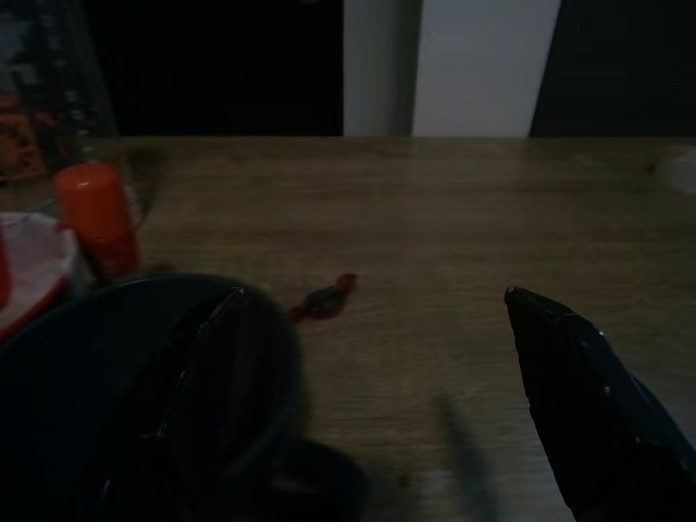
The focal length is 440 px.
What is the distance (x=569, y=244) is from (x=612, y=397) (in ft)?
0.962

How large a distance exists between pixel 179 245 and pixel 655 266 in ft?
1.126

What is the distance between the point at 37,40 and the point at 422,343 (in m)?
0.285

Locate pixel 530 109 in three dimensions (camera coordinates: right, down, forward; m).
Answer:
(0.225, -0.188, 0.564)

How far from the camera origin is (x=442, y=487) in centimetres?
17.1

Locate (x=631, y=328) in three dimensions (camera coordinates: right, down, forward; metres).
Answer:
(0.158, 0.041, 0.250)

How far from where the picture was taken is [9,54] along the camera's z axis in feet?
0.836

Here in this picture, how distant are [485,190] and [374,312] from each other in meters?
0.217

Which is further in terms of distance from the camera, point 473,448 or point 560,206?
point 560,206

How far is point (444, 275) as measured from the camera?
298 millimetres

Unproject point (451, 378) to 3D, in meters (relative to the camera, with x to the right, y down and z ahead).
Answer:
(0.049, 0.060, 0.218)

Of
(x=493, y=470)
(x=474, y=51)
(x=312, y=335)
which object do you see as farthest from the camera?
(x=474, y=51)

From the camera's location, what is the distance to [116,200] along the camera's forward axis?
0.242 meters

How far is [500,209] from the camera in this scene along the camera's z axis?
38.6 centimetres

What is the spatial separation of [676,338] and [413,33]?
0.432 meters

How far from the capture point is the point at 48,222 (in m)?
0.226

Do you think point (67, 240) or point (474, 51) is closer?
point (67, 240)

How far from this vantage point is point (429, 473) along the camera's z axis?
0.577 ft

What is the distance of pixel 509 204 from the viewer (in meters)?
0.395

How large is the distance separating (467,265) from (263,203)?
0.192m

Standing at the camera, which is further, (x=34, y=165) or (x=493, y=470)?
(x=34, y=165)

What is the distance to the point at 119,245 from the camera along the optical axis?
250 millimetres

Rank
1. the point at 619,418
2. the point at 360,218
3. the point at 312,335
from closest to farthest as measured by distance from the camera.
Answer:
the point at 619,418 < the point at 312,335 < the point at 360,218
